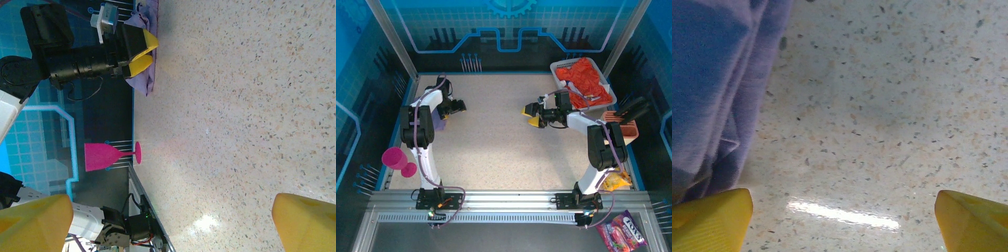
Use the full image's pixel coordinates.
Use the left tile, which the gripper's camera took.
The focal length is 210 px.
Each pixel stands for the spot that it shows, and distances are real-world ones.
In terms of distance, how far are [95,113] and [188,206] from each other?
1.675ft

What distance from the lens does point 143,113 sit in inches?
23.79

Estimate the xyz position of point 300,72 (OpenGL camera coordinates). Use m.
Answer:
(0.105, 0.045, -0.163)

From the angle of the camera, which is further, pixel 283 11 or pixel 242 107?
pixel 242 107

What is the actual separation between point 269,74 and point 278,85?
1.5 cm

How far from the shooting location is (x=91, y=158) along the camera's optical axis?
616 millimetres

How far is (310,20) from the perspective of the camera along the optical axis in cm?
15.4

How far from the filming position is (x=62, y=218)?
87mm

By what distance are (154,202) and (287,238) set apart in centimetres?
50.0

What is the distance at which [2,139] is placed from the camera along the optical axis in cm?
36.3

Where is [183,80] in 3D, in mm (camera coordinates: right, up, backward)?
(25, 82, -356)

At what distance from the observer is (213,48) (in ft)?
0.885

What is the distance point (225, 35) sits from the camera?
246mm

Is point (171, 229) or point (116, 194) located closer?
point (171, 229)

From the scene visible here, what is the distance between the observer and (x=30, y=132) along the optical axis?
668 mm
